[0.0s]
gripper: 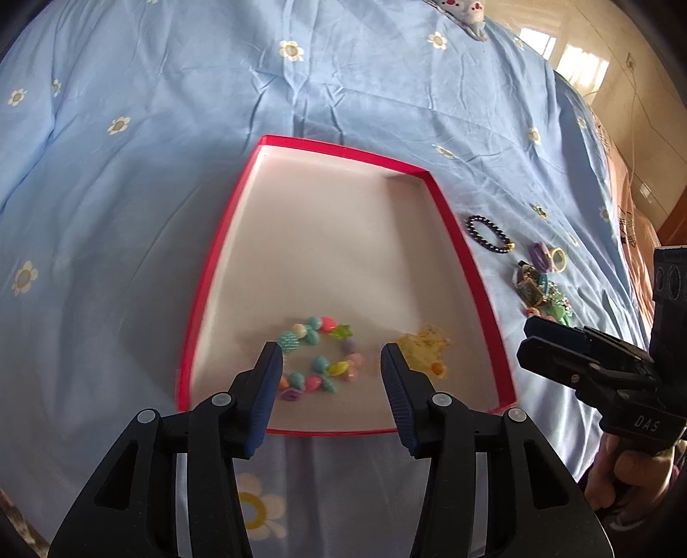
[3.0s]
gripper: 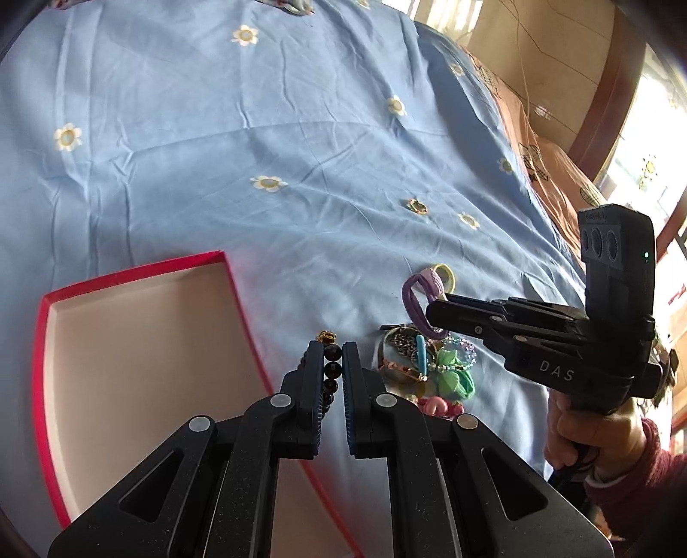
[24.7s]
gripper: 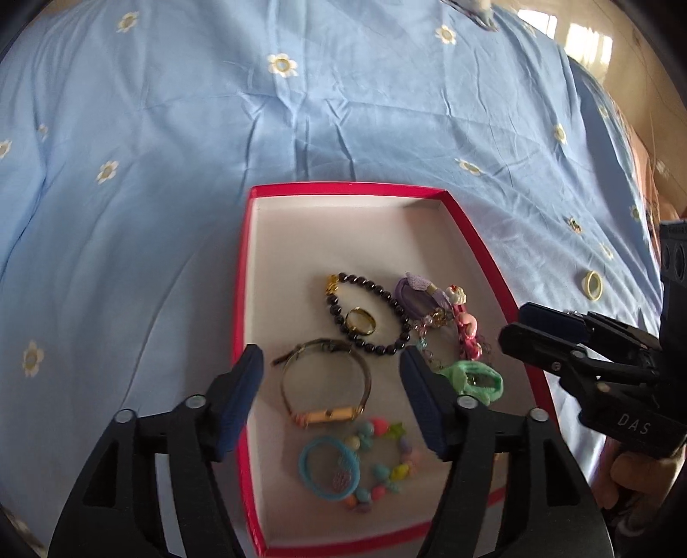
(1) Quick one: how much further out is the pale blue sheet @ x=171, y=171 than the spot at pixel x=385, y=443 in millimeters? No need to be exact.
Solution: It's 158 mm deeper.
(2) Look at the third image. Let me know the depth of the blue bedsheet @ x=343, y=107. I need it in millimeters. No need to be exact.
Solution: It's about 342 mm away.
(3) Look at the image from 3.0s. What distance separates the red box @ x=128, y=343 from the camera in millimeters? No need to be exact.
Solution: 175 mm or so.
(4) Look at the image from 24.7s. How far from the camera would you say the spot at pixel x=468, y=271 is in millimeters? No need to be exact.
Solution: The camera is 227 mm from the spot at pixel x=468, y=271.
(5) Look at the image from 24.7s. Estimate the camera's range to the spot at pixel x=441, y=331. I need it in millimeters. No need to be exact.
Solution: The camera is 190 mm from the spot at pixel x=441, y=331.
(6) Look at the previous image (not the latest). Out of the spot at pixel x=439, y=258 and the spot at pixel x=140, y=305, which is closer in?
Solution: The spot at pixel x=140, y=305 is closest.
